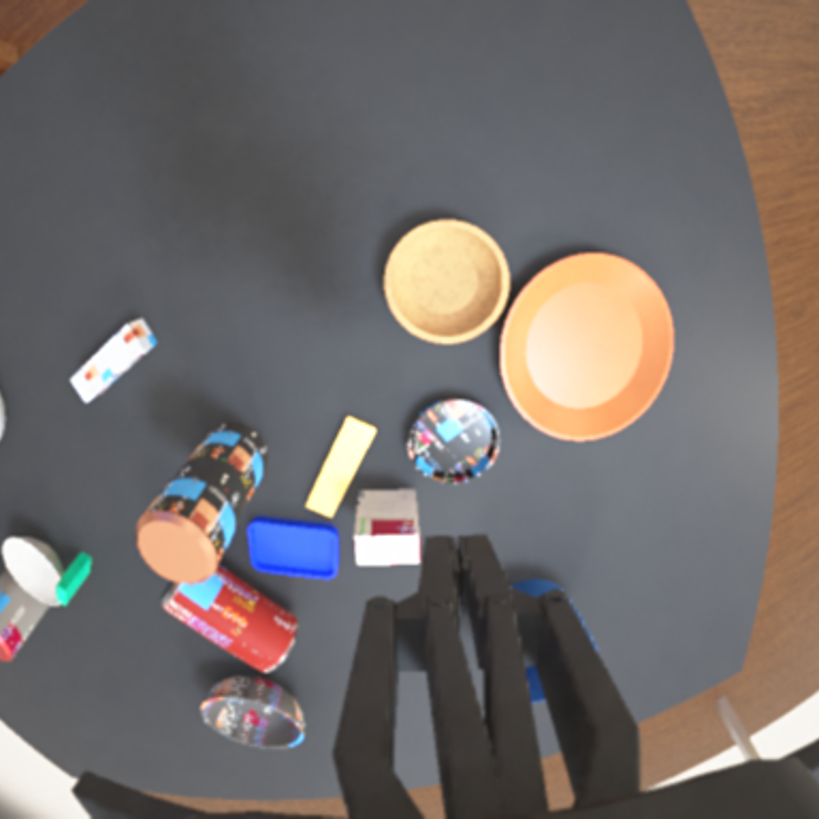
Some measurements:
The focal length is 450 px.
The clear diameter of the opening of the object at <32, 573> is 91 mm.
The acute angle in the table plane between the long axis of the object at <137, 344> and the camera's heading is 64 deg.
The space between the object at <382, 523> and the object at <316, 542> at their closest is 26 mm.
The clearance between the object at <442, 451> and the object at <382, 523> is 21 mm.
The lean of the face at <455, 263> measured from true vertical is 89 deg.
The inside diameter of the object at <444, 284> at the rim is 73 mm.
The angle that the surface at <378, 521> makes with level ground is 90 deg.
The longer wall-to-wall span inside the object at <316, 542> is 74 mm.
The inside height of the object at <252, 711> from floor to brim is 45 mm.
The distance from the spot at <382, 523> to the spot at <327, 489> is 62 mm.
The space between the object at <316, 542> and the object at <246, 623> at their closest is 21 mm.
